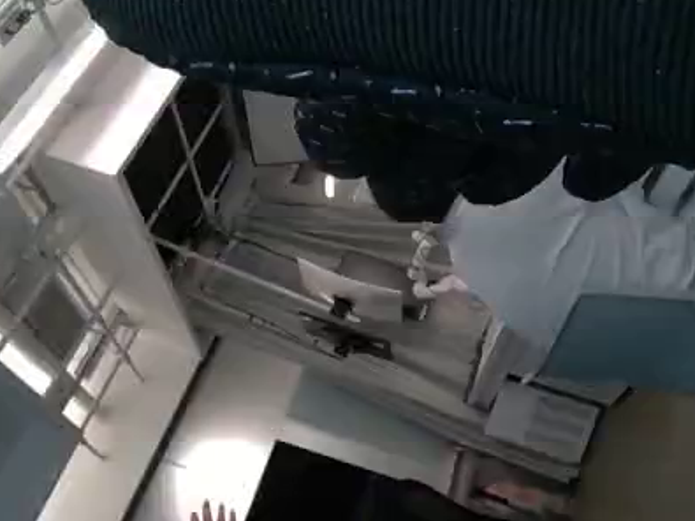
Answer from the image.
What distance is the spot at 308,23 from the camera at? 0.08 m.
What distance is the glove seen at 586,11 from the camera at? 0.07 m.
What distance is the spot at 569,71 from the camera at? 0.07 m.
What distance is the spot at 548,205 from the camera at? 1.09 m.
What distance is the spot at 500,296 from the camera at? 1.17 m.
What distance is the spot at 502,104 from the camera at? 0.08 m.
